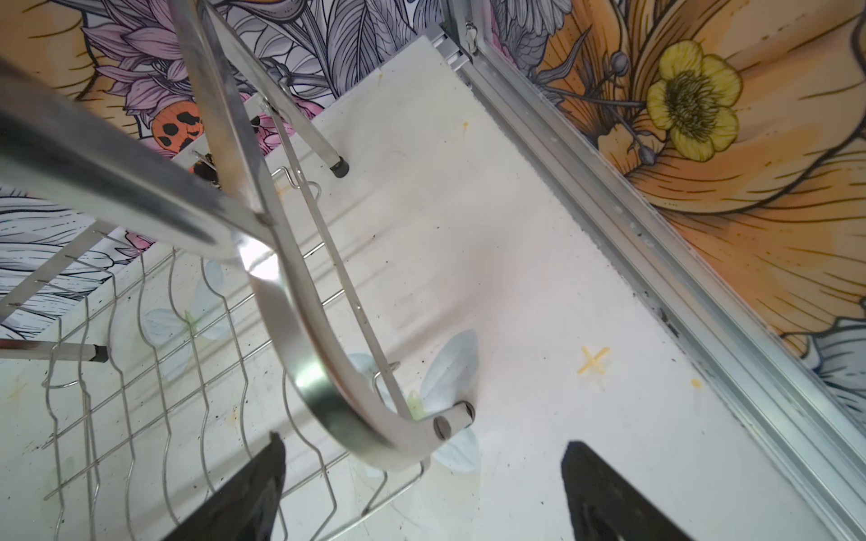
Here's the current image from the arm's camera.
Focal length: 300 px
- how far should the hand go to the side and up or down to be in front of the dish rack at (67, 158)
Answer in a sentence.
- Aligning the claw with the dish rack in the gripper's frame takes 63 millimeters to the left and 82 millimeters up.
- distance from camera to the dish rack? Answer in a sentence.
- The distance from the camera to the dish rack comes out to 53 millimeters.
